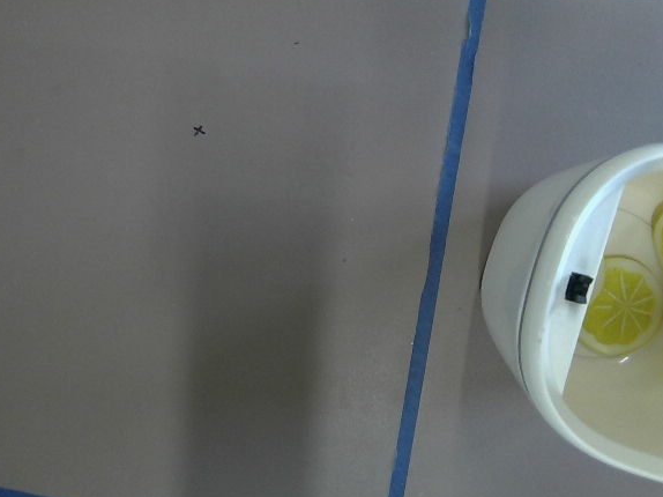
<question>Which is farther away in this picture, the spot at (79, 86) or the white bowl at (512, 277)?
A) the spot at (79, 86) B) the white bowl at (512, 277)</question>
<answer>A</answer>
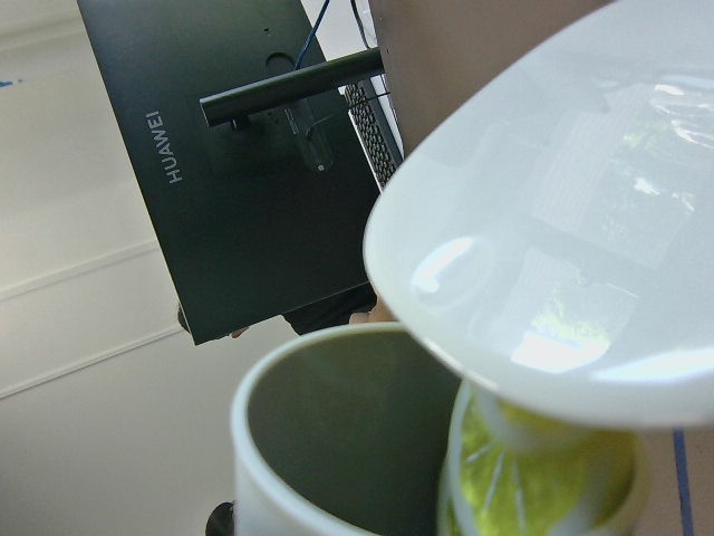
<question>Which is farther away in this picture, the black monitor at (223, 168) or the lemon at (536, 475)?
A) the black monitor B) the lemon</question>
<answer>A</answer>
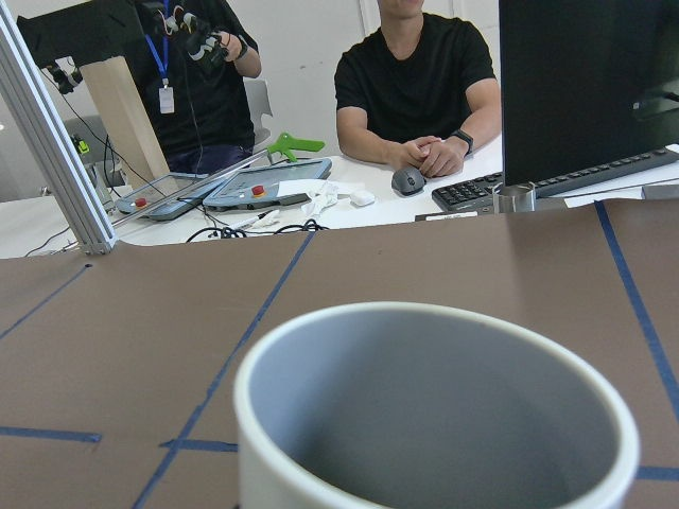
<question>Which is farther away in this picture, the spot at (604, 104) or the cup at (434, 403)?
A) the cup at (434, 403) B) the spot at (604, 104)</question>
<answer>B</answer>
